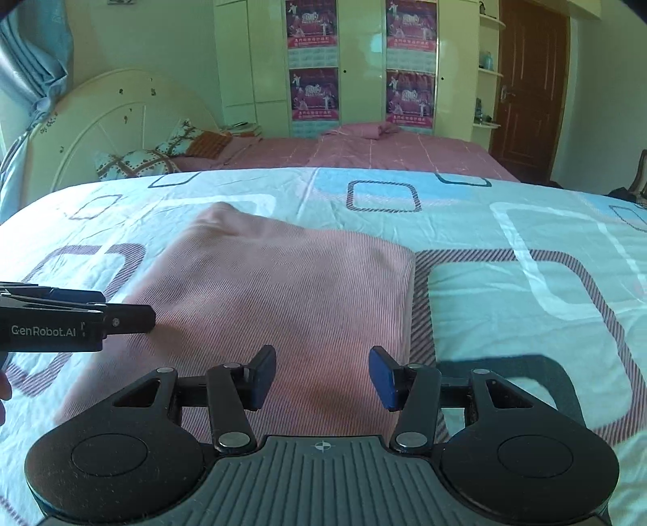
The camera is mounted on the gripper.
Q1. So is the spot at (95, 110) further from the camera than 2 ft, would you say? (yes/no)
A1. yes

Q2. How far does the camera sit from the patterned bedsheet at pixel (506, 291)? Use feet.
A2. The depth is 0.9 ft.

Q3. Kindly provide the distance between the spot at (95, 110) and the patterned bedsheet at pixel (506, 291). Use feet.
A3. My estimate is 5.2 ft.

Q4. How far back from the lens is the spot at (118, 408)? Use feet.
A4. Around 0.2 ft.

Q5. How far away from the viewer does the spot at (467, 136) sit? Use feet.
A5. The spot at (467, 136) sits about 6.7 ft away.

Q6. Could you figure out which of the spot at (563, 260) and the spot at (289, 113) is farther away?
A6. That's the spot at (289, 113).

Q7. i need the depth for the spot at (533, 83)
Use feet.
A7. Approximately 6.3 ft.

